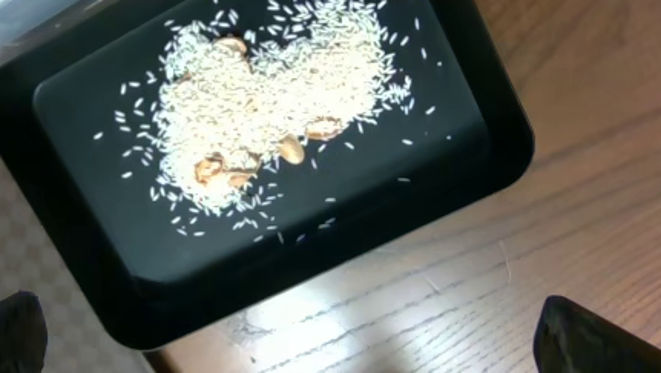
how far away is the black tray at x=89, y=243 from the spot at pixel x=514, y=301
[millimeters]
approx. 278 mm

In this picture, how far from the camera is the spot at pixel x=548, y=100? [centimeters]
approx. 31.0 cm

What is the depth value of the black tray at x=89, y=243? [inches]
approx. 12.1 in

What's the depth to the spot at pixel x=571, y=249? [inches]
approx. 13.2 in

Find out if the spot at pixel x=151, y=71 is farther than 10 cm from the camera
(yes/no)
yes

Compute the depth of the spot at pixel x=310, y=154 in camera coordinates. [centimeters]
approx. 31.0 cm

